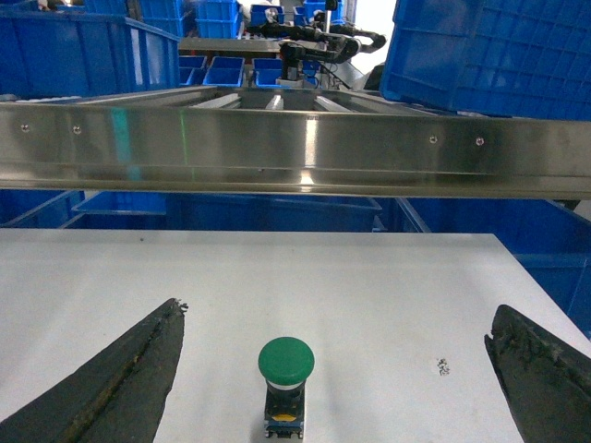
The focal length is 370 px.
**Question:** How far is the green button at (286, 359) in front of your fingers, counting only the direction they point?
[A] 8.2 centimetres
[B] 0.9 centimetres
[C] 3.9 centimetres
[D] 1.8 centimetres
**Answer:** [A]

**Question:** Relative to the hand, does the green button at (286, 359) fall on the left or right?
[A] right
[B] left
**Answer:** [B]

